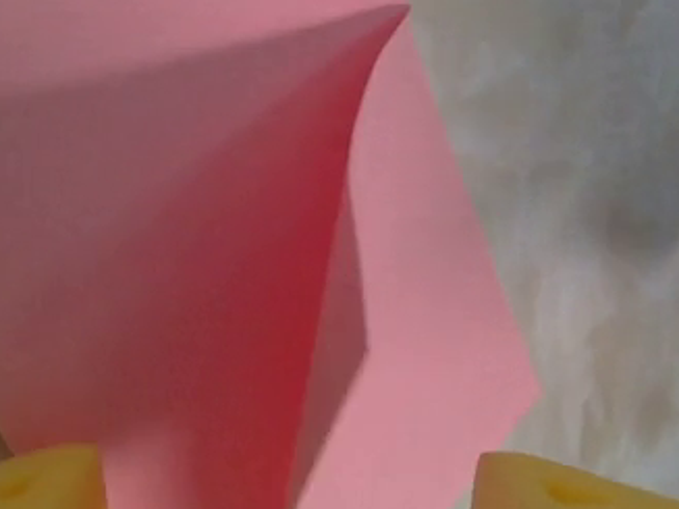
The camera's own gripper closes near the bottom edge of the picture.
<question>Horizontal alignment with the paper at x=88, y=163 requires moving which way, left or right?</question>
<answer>left</answer>
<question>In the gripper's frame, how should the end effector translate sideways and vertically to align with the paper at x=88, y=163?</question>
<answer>1.0 inches left, then 1.2 inches up</answer>
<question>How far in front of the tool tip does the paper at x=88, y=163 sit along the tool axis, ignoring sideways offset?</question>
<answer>0.9 inches</answer>
